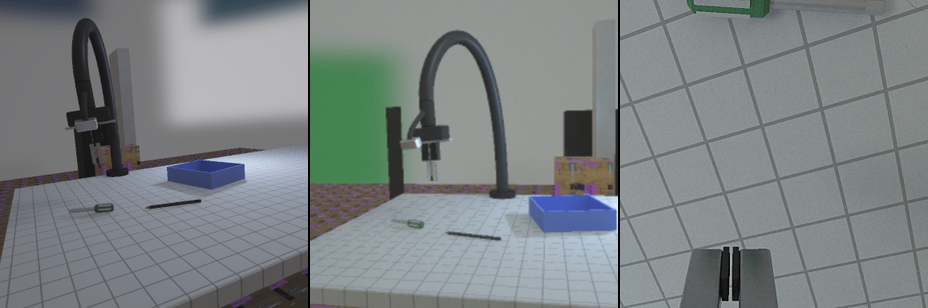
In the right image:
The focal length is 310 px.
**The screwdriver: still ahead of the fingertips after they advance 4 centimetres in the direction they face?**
yep

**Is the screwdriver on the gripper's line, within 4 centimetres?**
nope

